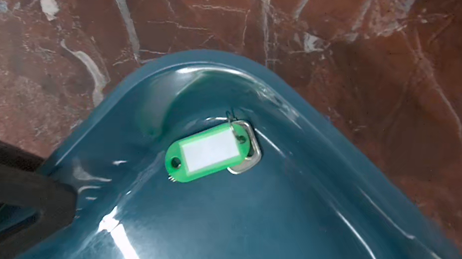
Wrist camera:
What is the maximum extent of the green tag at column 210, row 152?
About 4.9 cm
